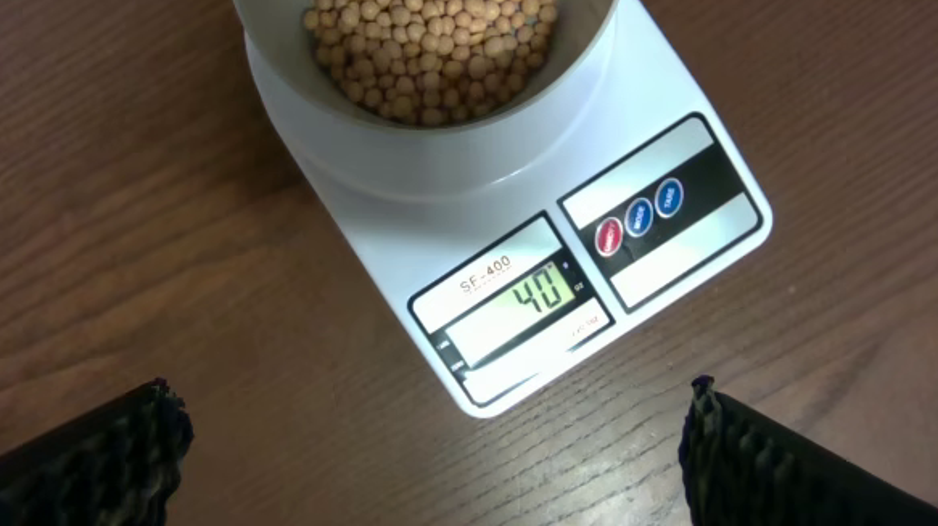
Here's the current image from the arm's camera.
The white scale located at [525, 266]: left or right of the hand? right
How far does the display located at [539, 293] sit to either side of the jaws? Use cm. right: 4.2cm
how much further does the gripper need to advance to be level with the white scale located at [525, 266]
Use cm. about 11.3cm
